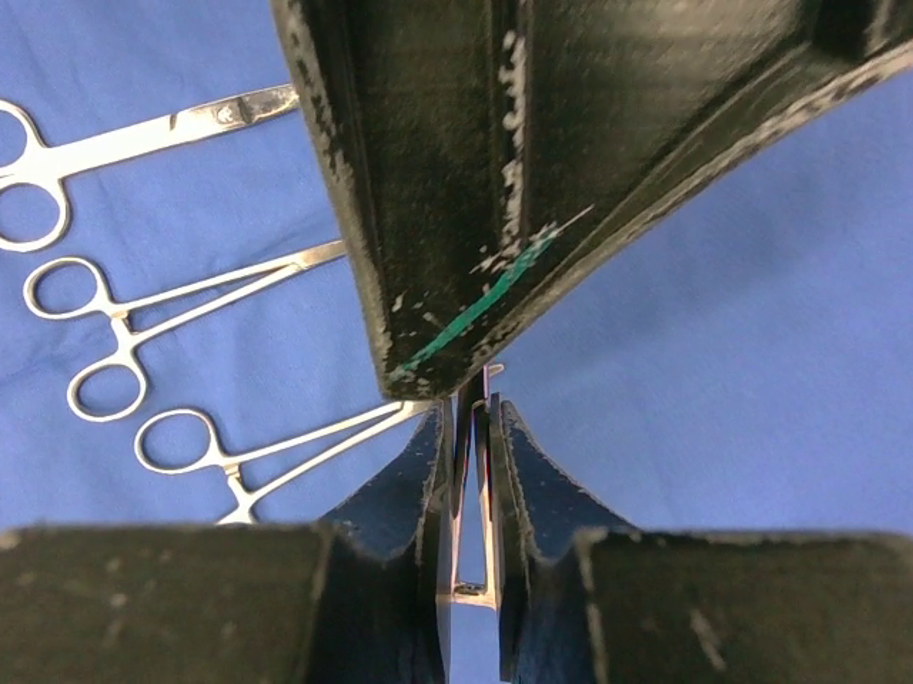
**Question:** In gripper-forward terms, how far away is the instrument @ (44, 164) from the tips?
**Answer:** 10.1cm

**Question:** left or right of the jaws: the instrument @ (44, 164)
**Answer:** left

